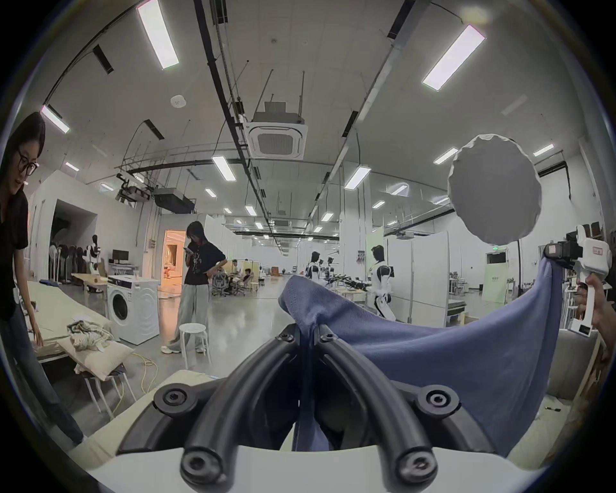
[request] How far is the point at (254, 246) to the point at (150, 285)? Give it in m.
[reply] Approximately 6.173m.
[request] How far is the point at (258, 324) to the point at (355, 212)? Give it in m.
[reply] Approximately 5.106m.
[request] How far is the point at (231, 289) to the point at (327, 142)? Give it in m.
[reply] Approximately 6.433m.
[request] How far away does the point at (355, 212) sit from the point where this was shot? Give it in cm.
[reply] Approximately 659.5cm.
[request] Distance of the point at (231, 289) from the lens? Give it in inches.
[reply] Approximately 259.9in.
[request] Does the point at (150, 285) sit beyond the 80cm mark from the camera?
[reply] Yep.
